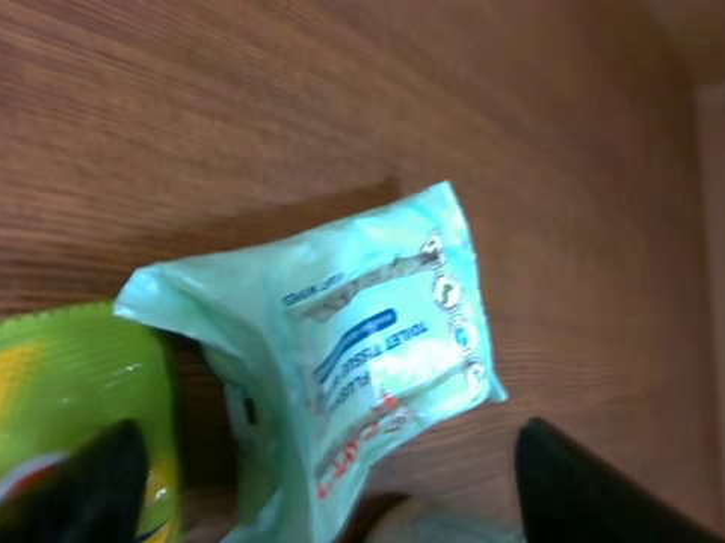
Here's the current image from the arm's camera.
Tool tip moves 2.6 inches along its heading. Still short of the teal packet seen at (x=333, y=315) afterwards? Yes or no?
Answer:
no
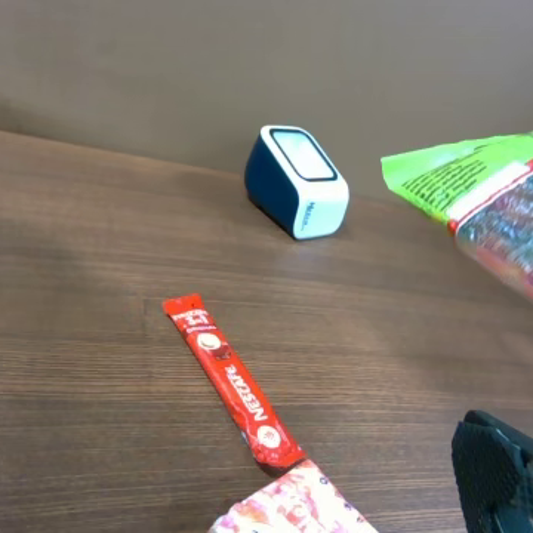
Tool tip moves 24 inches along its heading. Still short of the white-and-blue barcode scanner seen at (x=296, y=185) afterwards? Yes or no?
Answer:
no
